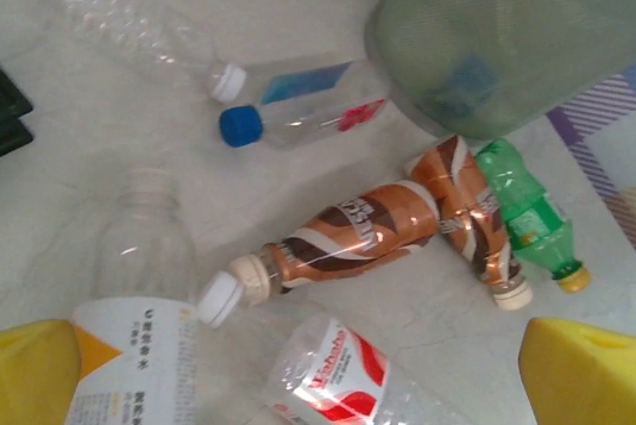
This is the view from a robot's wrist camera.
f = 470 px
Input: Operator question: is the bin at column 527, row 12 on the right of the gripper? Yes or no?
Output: Yes.
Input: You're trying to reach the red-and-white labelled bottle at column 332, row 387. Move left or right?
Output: Right, judging by the image.
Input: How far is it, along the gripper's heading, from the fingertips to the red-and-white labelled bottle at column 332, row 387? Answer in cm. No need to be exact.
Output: Estimated 12 cm.
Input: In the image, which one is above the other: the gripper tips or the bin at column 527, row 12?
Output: In the image, the bin at column 527, row 12 is above the gripper tips.
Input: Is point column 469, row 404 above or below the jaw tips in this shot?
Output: In the shot, point column 469, row 404 is below the jaw tips.
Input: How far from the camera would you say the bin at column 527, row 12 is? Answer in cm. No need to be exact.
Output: Somewhere near 37 cm.
